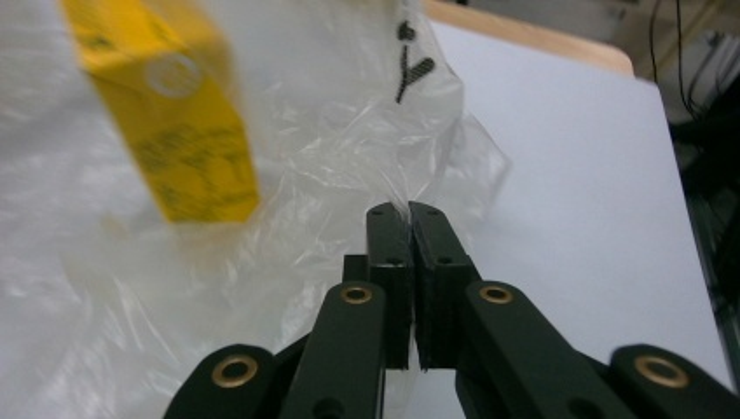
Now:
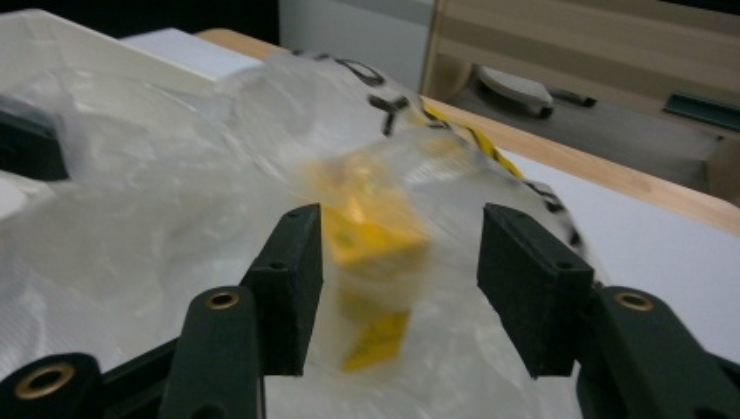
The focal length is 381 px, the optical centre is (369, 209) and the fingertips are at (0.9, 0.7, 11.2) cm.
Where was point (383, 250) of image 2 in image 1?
[154, 50]
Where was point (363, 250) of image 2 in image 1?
[123, 54]
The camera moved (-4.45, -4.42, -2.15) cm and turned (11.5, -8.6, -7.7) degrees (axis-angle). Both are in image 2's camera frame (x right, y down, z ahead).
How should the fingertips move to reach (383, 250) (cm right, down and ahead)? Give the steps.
Same point in image 1: (154, 50)
Lens distortion: small
Corrected for the turn = (154, 50) rotated by (-11.5, 8.6, 7.7) degrees = (250, 121)
Shift in x = 250 − 383 = -133 px
Pixels from centre = 250 − 369 = -119 px
Depth = (focal length × move right − pixels from centre × move ahead) / shift = (381 × (-4.45) − (-119) × (-2.15)) / (-133) = (-1695.45 − 255.85) / (-133) = -1951.3 / (-133) = 14.7 cm
Right of the camera = (x − centre x) × depth / focal length = (383 − 369) × 14.7 / 381 = 0.5 cm
Down from the camera = (y − centre y) × depth / focal length = (250 − 209) × 14.7 / 381 = 1.6 cm
Offset = (right, down, depth) − fingertips = (0.5, 1.6, 14.7) − (0.9, 0.7, 11.2) = (-0.4, 0.9, 3.5) cm
Would closing now pinch that exact spot? no
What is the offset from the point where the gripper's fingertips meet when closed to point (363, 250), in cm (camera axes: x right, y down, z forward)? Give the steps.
Same point in image 1: (123, 54)
Lens distortion: small
Corrected for the turn = (123, 54) rotated by (-11.5, 8.6, 7.7) degrees = (224, 122)
Shift in x = 224 − 363 = -139 px
Pixels from centre = 224 − 369 = -145 px
Depth = (focal length × move right − pixels from centre × move ahead) / shift = (381 × (-4.45) − (-145) × (-2.15)) / (-139) = (-1695.45 − 311.75) / (-139) = -2007.2 / (-139) = 14.4 cm
Right of the camera = (x − centre x) × depth / focal length = (363 − 369) × 14.4 / 381 = -0.2 cm
Down from the camera = (y − centre y) × depth / focal length = (250 − 209) × 14.4 / 381 = 1.5 cm
Offset = (right, down, depth) − fingertips = (-0.2, 1.5, 14.4) − (0.9, 0.7, 11.2) = (-1.1, 0.8, 3.2) cm
Would closing now pinch that exact spot? no
